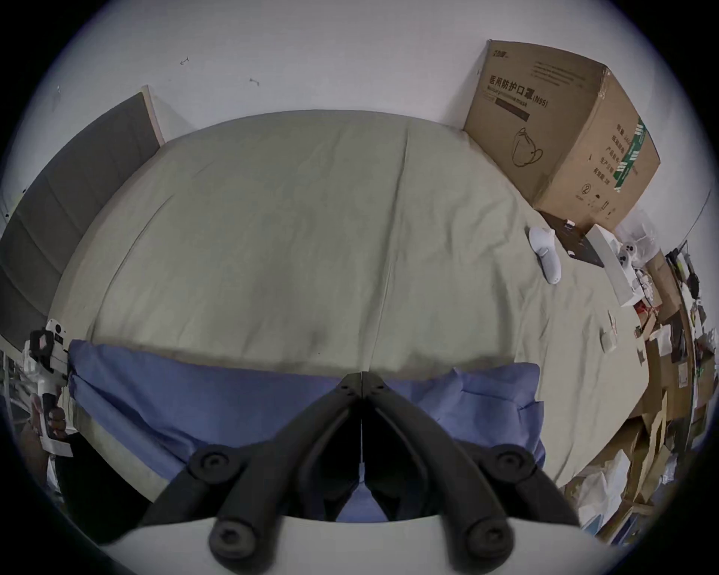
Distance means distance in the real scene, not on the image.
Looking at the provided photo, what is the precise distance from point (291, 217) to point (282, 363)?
21.2 centimetres

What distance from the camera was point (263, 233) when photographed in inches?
11.07

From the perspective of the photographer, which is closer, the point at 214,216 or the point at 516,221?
the point at 214,216

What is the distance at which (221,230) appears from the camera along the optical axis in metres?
0.280

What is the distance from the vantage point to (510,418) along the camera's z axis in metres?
0.130

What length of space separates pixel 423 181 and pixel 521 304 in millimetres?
295

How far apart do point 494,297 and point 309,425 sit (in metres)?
0.286

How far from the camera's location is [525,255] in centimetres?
31.2

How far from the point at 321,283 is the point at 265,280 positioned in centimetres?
6.9

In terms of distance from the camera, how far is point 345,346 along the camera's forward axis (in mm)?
212

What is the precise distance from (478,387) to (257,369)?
210 mm

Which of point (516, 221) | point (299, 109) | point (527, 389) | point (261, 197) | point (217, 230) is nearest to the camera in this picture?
point (527, 389)

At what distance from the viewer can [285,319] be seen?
0.221 m

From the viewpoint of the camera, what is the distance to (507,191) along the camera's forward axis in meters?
0.435

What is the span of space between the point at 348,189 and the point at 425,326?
10.34 inches

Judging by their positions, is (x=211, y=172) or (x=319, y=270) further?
(x=211, y=172)

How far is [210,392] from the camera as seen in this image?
0.160 meters

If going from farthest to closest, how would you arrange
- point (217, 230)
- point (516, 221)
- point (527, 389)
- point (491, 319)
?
point (516, 221), point (217, 230), point (491, 319), point (527, 389)

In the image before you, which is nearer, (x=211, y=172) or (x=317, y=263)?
(x=317, y=263)

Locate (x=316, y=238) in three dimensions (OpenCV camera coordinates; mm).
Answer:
(-59, -68, 282)

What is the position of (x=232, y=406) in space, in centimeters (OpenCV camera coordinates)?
(-11.9, 11.1, 15.7)

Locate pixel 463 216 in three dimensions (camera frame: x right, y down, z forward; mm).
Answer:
(187, -128, 340)

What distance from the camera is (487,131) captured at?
571 mm
